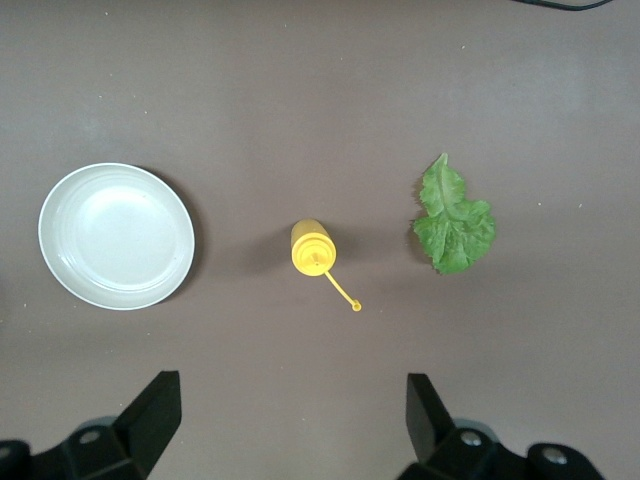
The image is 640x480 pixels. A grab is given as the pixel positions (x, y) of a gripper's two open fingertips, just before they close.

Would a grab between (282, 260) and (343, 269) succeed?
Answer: Yes

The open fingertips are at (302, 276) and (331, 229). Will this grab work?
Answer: Yes

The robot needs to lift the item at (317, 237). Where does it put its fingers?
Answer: [[285, 266], [344, 247]]

